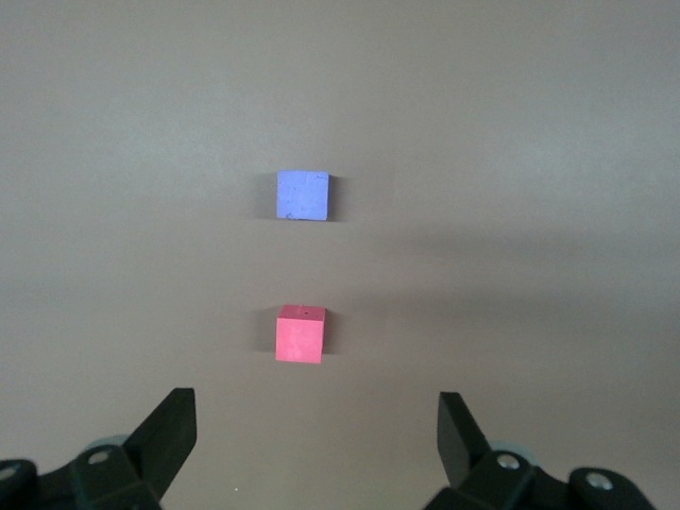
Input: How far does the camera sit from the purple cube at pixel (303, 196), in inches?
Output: approximately 20.0 inches
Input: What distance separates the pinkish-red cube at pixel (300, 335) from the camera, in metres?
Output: approximately 0.536 metres
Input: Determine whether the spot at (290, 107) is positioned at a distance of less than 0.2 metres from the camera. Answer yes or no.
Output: no
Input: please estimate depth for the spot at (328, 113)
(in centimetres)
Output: approximately 54.5 centimetres
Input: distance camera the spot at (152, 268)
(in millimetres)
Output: approximately 578 millimetres
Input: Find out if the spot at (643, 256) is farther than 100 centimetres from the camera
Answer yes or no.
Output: no
